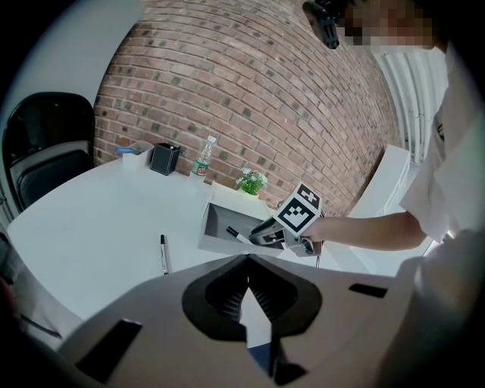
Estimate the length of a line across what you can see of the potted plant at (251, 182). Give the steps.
Real size ≈ 12.1 cm
Endpoints: (240, 178), (264, 187)
Size in the image = √((264 - 240)² + (187 - 178)²) = 26 px
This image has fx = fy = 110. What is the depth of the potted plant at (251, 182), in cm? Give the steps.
Distance = focal length · real size / size in the image = 110 · 12.1 / 26 = 51.2 cm
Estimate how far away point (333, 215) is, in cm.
98.6
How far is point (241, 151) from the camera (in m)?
0.56
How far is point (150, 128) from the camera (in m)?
0.41
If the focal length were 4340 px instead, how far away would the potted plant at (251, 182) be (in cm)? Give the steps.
Distance = focal length · real size / size in the image = 4340 · 12.1 / 26 = 2019.8 cm
